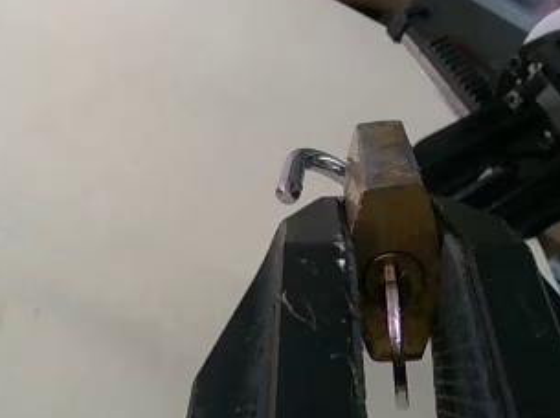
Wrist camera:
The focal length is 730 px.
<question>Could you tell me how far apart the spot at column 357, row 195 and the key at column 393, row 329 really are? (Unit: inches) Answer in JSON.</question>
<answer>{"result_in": 0.7}</answer>
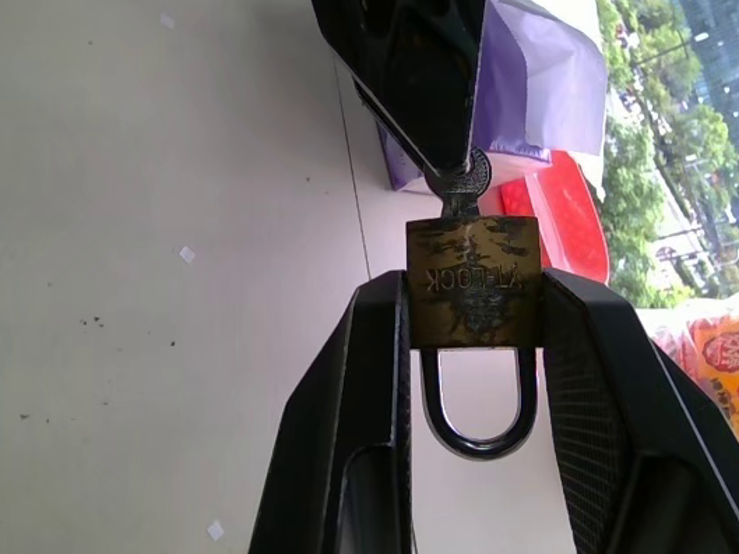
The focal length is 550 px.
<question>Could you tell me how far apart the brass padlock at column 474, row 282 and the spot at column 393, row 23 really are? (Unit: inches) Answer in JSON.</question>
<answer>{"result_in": 1.7}</answer>
